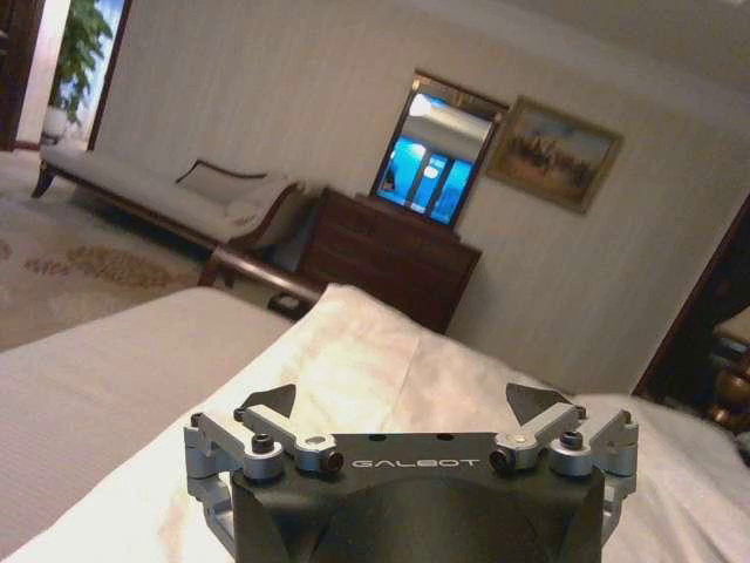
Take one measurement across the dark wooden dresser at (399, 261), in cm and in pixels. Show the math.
True span ~ 111.8 cm
Edges: (313, 226), (463, 288)
Span in the image = sqrt((463 - 313)**2 + (288 - 226)**2) = 162 px
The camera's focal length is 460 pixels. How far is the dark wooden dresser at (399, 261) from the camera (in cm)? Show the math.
Depth = focal length * true span / span in the image = 460 * 111.8 / 162 = 317.5 cm
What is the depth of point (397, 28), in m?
3.375
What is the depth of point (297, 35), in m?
3.483
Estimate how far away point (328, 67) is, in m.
3.490
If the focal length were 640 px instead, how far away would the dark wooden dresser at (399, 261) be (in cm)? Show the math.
Depth = focal length * true span / span in the image = 640 * 111.8 / 162 = 441.7 cm
